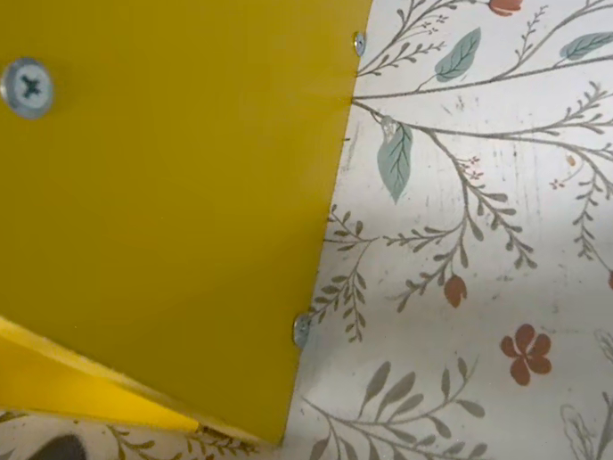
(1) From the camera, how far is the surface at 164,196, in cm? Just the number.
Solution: 15.7
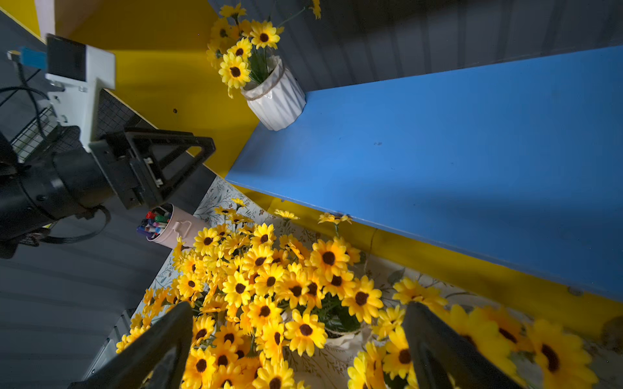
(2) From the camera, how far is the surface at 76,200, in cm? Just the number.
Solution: 21.7
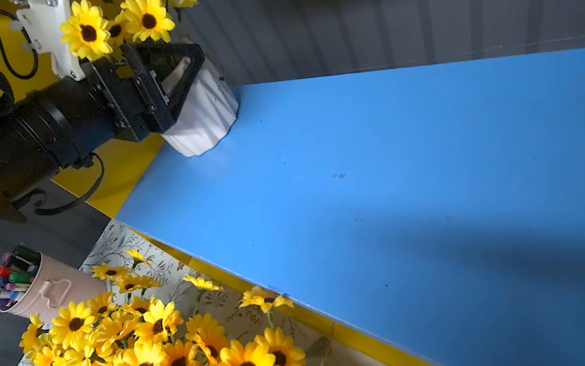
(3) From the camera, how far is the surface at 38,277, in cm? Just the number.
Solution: 43.8
